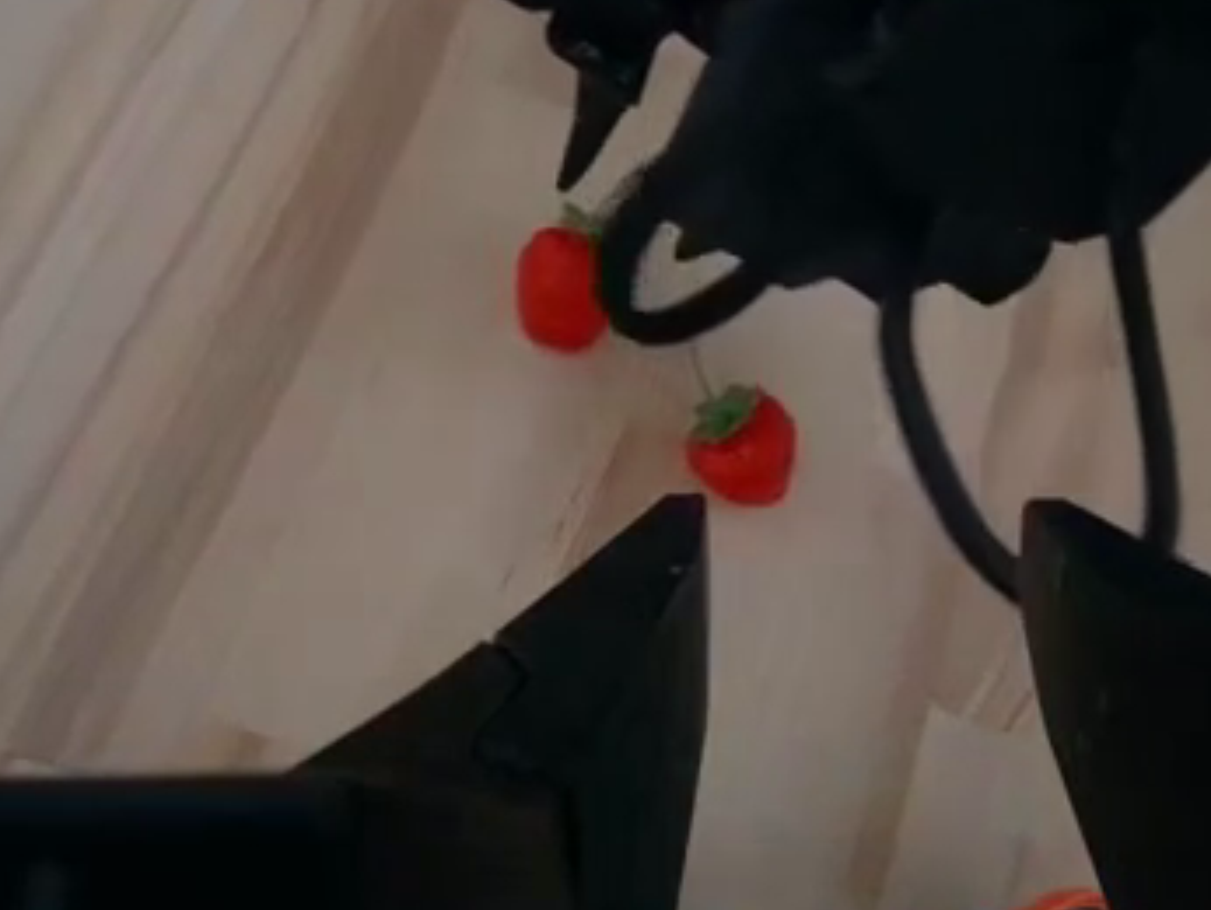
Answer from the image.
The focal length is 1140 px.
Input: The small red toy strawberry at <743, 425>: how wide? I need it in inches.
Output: About 1.4 inches, judging by the image.
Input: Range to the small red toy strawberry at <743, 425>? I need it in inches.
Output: Somewhere near 15.3 inches.
